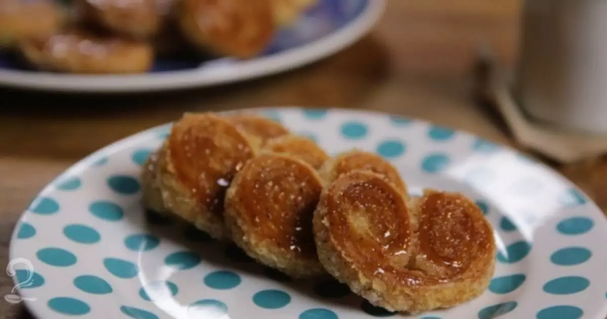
**Question:** Estimate depth: the palmier cookie at pixel (403,243). (Unit: cm)
**Answer:** 35.3 cm.

**Question:** Any idea how far the palmier cookie at pixel (403,243) is from point (50,232) in cm?
**Answer:** 12.2 cm.

**Question:** So how far away from us is point (564,265) in this picture in cm?
**Answer:** 36.4 cm.

**Question:** How far is it from point (185,148) over to point (457,270) in cm?
**Answer:** 10.9 cm.

**Question:** Depth reading at point (185,148) in cm?
**Answer:** 38.7 cm.

**Question:** Quick one: depth of point (50,232) in cm?
**Answer:** 36.8 cm.

**Question:** How far into the scene is point (457,270), counting from the camera in cm?
**Answer:** 35.0 cm.

